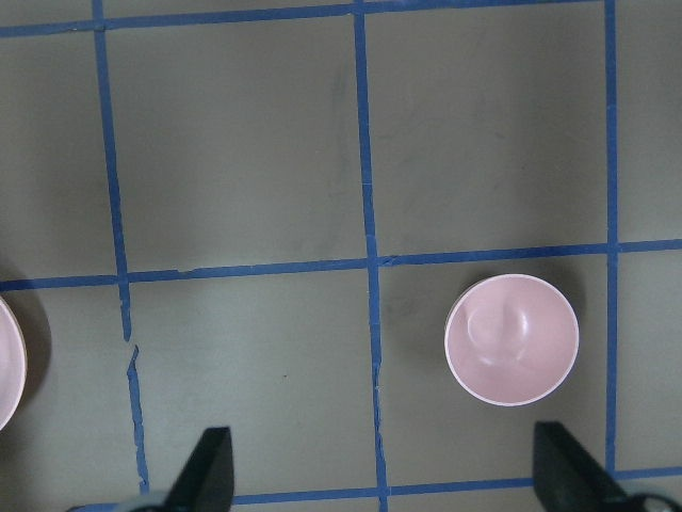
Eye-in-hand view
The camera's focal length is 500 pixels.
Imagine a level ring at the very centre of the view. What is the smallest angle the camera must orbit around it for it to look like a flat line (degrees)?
approximately 84°

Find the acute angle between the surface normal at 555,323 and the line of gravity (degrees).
approximately 62°

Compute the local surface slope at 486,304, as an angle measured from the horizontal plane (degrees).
approximately 6°

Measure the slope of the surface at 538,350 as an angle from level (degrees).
approximately 56°

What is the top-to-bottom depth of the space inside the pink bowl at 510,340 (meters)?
approximately 0.050 metres

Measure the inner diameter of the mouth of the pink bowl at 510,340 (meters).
approximately 0.113 metres

